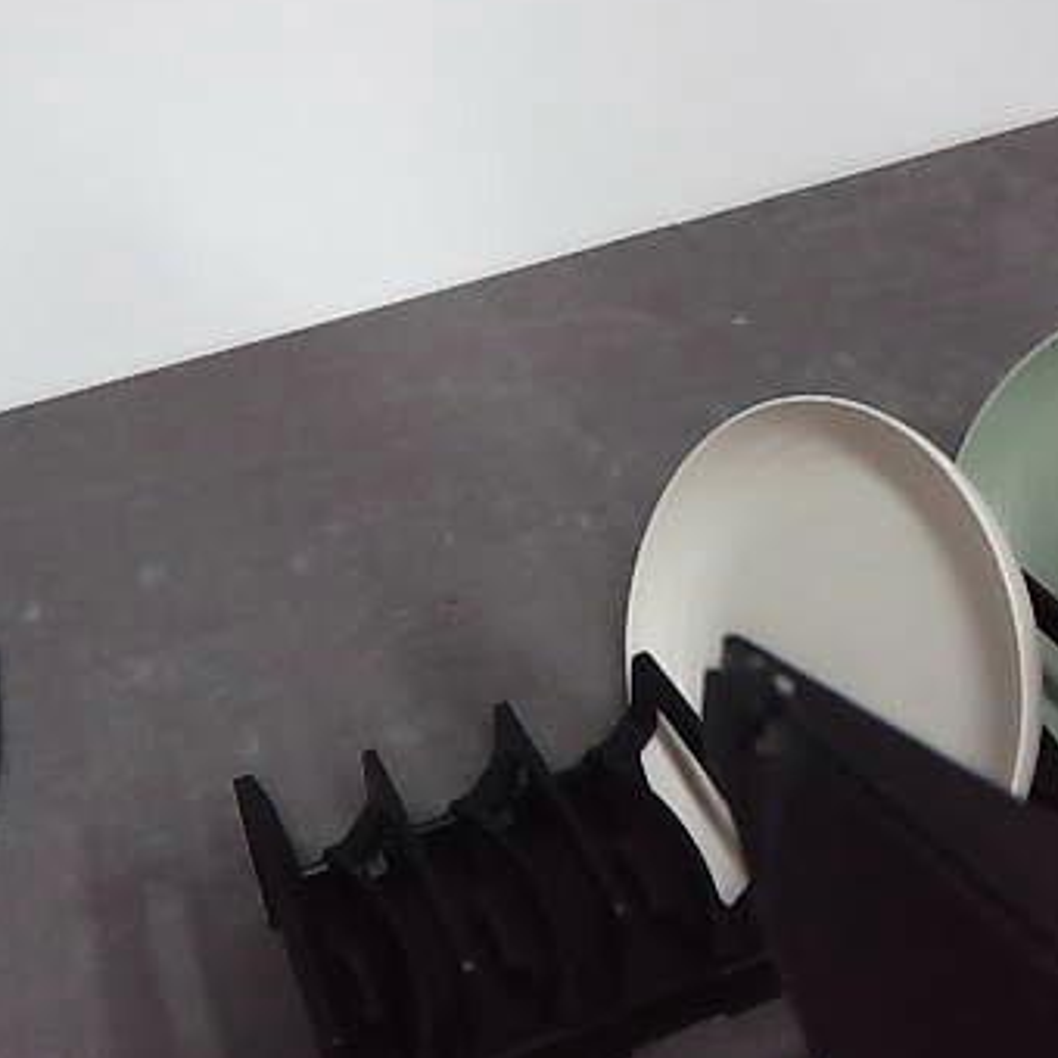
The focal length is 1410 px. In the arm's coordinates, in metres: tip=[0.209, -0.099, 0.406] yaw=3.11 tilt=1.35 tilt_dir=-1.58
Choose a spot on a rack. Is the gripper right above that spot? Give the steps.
Rack: at (521, 931)
Going straight down, the gripper lands: below the picture
Offset right in the picture ≈ 0.021 m
Offset up in the picture ≈ 0.247 m
Picture right, in the arm's axes = (cos(yaw), sin(yaw)) = (cos(3.11), sin(3.11)) = (-1.000, 0.032)
Picture up, in the arm's axes = (-sin(yaw), cos(yaw)) = (-0.032, -1.000)
Move = offset right * picture right + offset up * picture up = 0.021 * (-1.000, 0.032) + 0.247 * (-0.032, -1.000) = (-0.029, -0.246) m
New position = tip + move = (0.209, -0.099) + (-0.029, -0.246) = (0.180, -0.345) m
Length of the move = sqrt((-0.029)^2 + (-0.246)^2) = 0.248 m
Lined up (within 0.02 m)? 0.248 >= 0.02, so no
